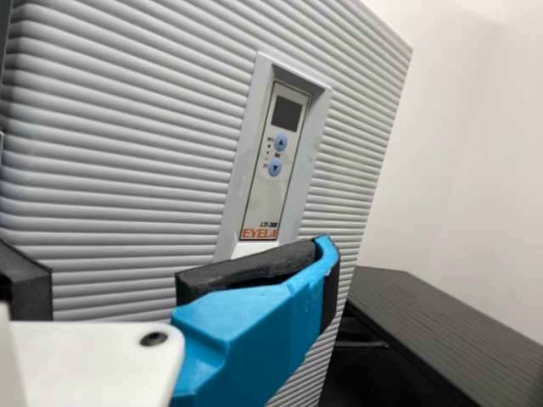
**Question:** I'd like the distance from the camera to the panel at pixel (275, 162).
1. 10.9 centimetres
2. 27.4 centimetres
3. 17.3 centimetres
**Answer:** 2.

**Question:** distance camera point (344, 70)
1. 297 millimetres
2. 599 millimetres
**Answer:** 1.

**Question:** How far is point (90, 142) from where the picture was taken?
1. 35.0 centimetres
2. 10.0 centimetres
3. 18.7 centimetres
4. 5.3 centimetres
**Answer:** 3.

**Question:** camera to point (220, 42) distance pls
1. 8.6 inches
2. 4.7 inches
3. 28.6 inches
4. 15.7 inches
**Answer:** 1.

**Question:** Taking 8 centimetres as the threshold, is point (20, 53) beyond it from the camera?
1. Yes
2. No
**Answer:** 1.

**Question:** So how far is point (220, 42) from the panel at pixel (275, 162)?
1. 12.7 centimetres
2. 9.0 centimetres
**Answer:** 2.

